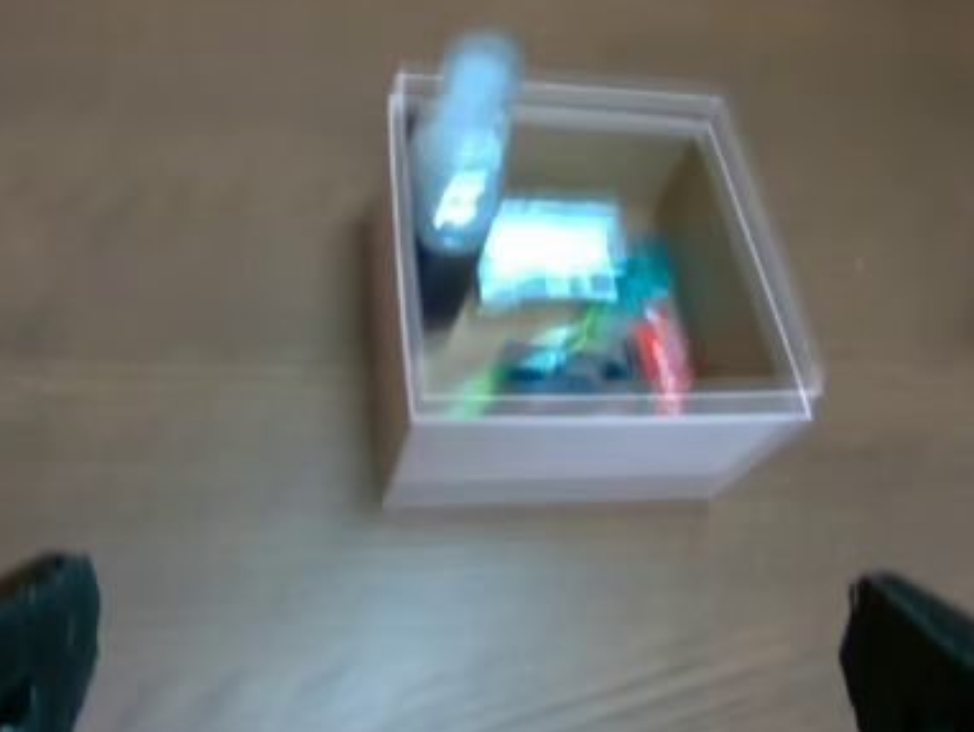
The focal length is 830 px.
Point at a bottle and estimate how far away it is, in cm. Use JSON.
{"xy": [460, 139], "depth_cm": 36.7}
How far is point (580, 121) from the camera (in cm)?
44.9
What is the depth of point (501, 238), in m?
0.48
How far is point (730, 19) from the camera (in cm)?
70.3
